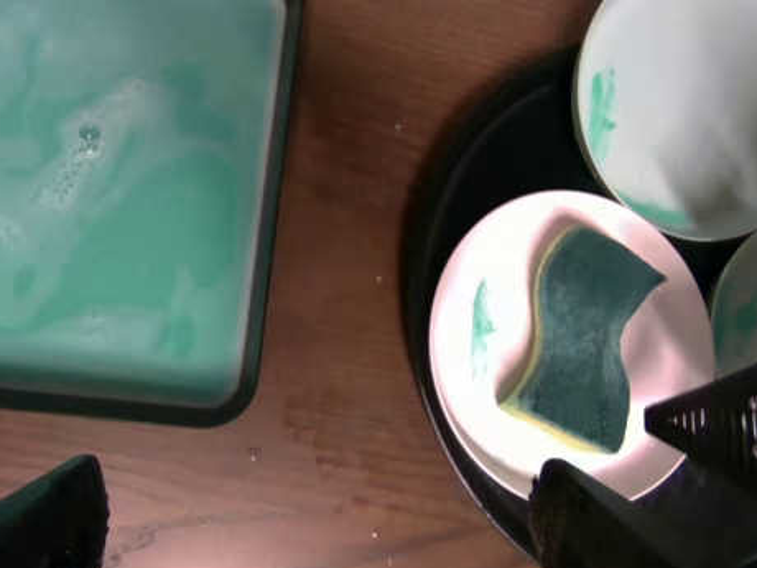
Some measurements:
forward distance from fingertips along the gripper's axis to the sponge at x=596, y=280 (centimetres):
20
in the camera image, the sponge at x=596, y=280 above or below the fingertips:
above
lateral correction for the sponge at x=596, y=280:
right
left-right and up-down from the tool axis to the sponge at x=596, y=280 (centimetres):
right by 16 and down by 5
